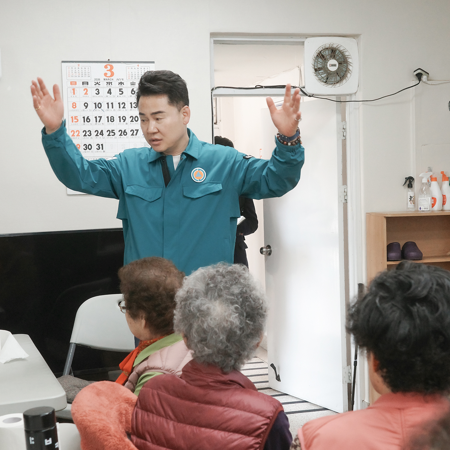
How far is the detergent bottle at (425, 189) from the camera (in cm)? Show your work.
Endpoints: (424, 172), (424, 211)
Real span ≈ 24.4 cm
Apparent span = 211 - 172 = 39 px
Focal length ≈ 750 px
Distance = focal length * real span / apparent span = 750 * 24.4 / 39 = 469.2 cm
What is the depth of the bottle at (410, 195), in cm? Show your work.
Endpoints: (408, 176), (410, 210)
Real span ≈ 21.8 cm
Apparent span = sqrt((410 - 408)^2 + (210 - 176)^2) = 34 px
Distance = focal length * real span / apparent span = 750 * 21.8 / 34 = 480.9 cm
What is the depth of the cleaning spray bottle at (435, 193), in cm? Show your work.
Endpoints: (434, 176), (437, 211)
Real span ≈ 21.7 cm
Apparent span = sqrt((437 - 434)^2 + (211 - 176)^2) = 35 px
Distance = focal length * real span / apparent span = 750 * 21.7 / 35 = 465.0 cm
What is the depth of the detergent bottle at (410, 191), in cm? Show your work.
Endpoints: (408, 176), (410, 210)
Real span ≈ 21.6 cm
Apparent span = sqrt((410 - 408)^2 + (210 - 176)^2) = 34 px
Distance = focal length * real span / apparent span = 750 * 21.6 / 34 = 476.5 cm
